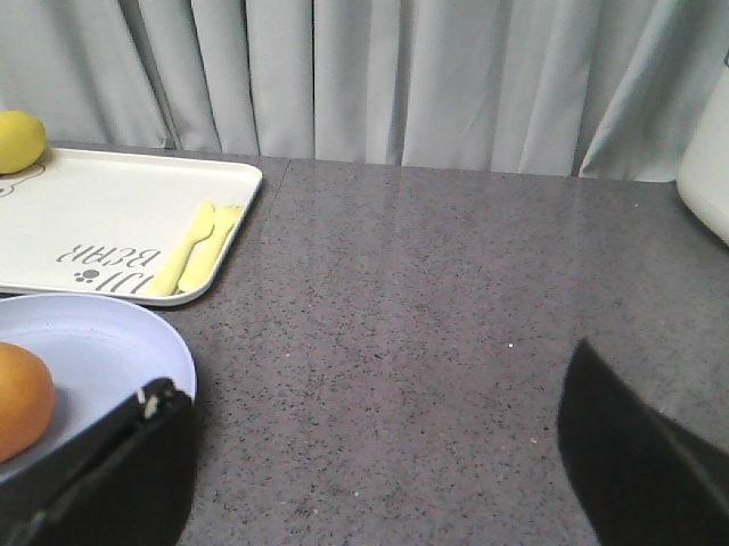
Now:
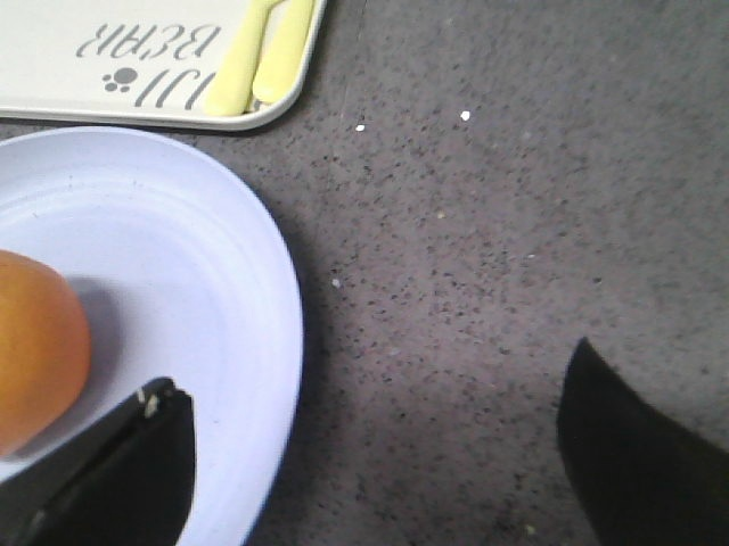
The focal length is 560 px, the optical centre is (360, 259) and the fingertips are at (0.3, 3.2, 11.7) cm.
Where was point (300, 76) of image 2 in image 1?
[209, 278]
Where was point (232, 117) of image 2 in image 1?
[163, 296]
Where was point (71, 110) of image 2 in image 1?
[51, 288]
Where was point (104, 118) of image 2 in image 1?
[73, 294]
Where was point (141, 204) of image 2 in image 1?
[95, 341]
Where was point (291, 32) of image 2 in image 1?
[206, 256]
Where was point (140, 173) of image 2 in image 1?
[98, 323]
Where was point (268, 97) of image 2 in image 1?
[187, 288]
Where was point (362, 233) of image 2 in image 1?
[238, 364]
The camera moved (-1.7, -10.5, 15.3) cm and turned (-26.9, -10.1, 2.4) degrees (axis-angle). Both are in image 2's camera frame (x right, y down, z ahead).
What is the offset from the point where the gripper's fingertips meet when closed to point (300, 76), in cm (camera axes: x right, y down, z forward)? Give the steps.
Match in image 1: (209, 278)
Lens distortion: small
Without the rotation = (209, 278) rotated by (26.9, 10.1, -2.4) degrees = (298, 7)
Shift in y = 7 − 76 = -69 px
Pixels from centre = 7 − 259 = -252 px
Depth = (focal length × move down − pixels from centre × move ahead) ÷ shift = (560 × (-10.5) − (-252) × 15.3) ÷ (-69) = (-5880 − (-3855.6)) ÷ (-69) = -2024.4 ÷ (-69) = 29.3 cm
Right of the camera = (x − centre x) × depth ÷ focal length = (300 − 360) × 29.3 ÷ 560 = -3.1 cm
Down from the camera = (y − centre y) × depth ÷ focal length = (76 − 259) × 29.3 ÷ 560 = -9.6 cm
Offset = (right, down, depth) − fingertips = (-3.1, -9.6, 29.3) − (0.3, 3.2, 11.7) = (-3.4, -12.8, 17.6) cm
Between the fingers? no
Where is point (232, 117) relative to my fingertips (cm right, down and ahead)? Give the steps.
Match in image 1: (163, 296)
Lens distortion: small
Without the rotation = (163, 296) rotated by (26.9, 10.1, -2.4) degrees = (255, 31)
Shift in y = 31 − 117 = -86 px
Pixels from centre = 31 − 259 = -228 px
Depth = (focal length × move down − pixels from centre × move ahead) ÷ shift = (560 × (-10.5) − (-228) × 15.3) ÷ (-86) = (-5880 − (-3488.4)) ÷ (-86) = -2391.6 ÷ (-86) = 27.8 cm
Right of the camera = (x − centre x) × depth ÷ focal length = (232 − 360) × 27.8 ÷ 560 = -6.4 cm
Down from the camera = (y − centre y) × depth ÷ focal length = (117 − 259) × 27.8 ÷ 560 = -7.0 cm
Offset = (right, down, depth) − fingertips = (-6.4, -7.0, 27.8) − (0.3, 3.2, 11.7) = (-6.7, -10.2, 16.1) cm
Between the fingers? no
